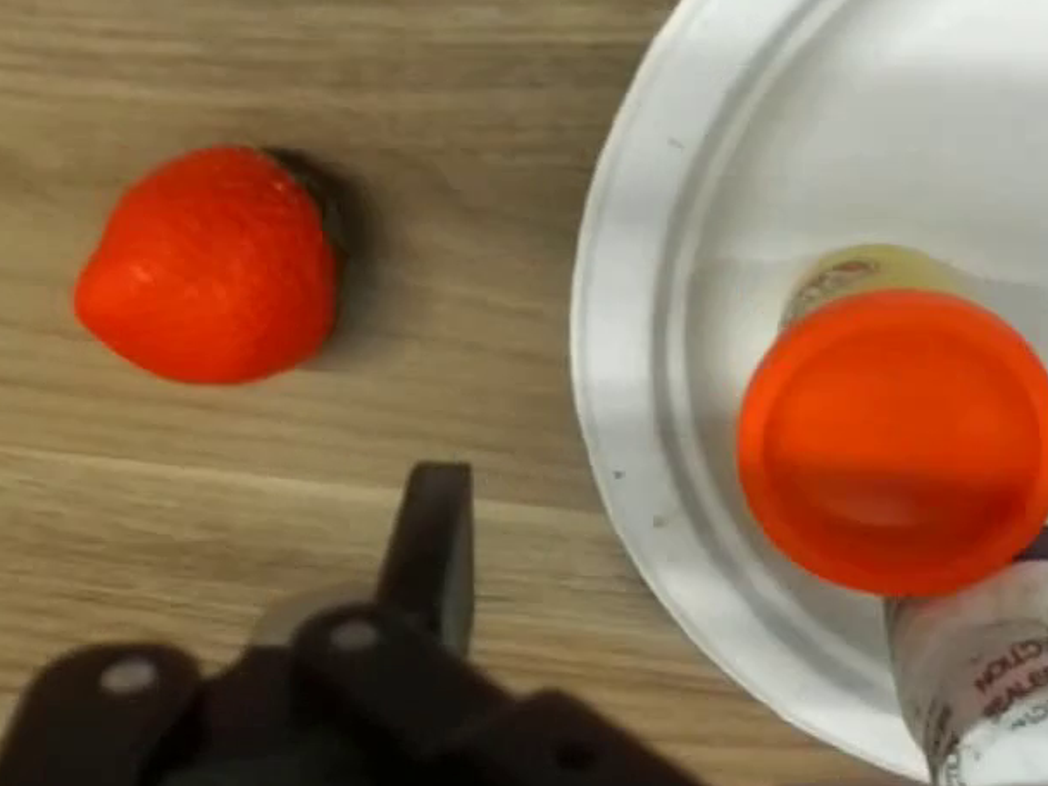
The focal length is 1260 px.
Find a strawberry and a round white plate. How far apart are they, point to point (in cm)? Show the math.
Strawberry: at (214, 269), depth ≈ 21.7 cm
Round white plate: at (1041, 54), depth ≈ 22.2 cm
Gap across the image ≈ 14.9 cm
Depth gap = 22.2 - 21.7 = 0.5 cm
Straight-line distance = √(gap across the image² + depth gap²) = √(14.9² + 0.5²) = 14.9 cm
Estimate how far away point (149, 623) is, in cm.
30.3
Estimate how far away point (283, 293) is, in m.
0.22
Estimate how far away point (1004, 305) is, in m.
0.24
